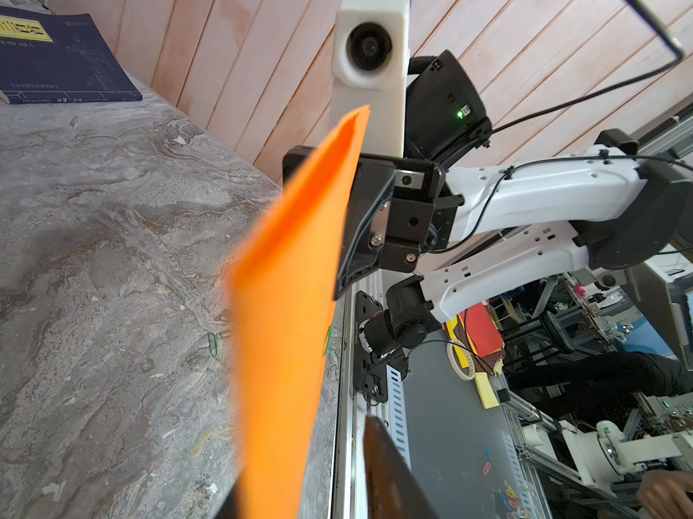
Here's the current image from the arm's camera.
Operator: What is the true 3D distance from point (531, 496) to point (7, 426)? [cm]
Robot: 83.5 centimeters
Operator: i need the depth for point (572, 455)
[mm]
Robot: 817 millimeters
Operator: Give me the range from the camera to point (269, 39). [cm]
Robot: 51.1 centimeters
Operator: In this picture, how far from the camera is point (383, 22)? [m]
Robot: 0.135 meters
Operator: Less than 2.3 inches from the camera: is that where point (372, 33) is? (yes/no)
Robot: No
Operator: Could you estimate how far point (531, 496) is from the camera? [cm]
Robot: 62.1 centimeters
